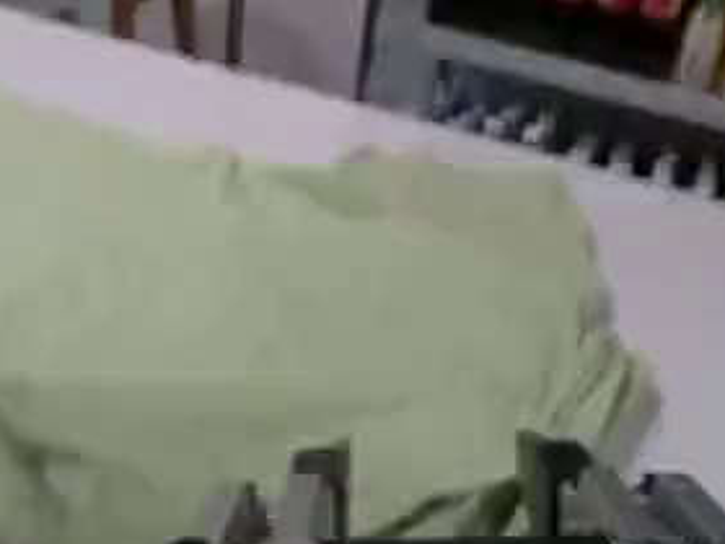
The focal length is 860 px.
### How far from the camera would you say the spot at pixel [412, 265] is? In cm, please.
Its depth is about 47.0 cm.

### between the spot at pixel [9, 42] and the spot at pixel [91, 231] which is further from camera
The farther one is the spot at pixel [9, 42].

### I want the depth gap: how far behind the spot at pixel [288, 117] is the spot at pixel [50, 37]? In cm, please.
The spot at pixel [50, 37] sits 11.1 cm further back.

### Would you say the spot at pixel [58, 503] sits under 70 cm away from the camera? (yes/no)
Yes.

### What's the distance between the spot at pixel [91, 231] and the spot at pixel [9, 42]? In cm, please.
About 39.6 cm apart.

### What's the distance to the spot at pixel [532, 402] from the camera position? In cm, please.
The camera is 37.3 cm from the spot at pixel [532, 402].

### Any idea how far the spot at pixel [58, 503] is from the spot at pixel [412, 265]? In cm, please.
Just about 23.7 cm.

